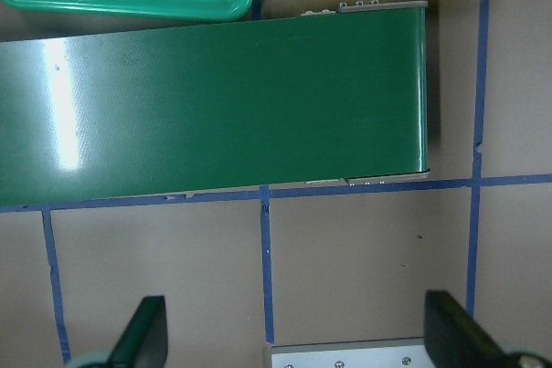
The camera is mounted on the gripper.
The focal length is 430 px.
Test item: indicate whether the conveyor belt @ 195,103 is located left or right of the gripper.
left
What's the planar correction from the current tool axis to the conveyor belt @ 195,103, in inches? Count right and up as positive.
-2.9, 2.9
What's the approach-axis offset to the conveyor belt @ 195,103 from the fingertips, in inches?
9.2
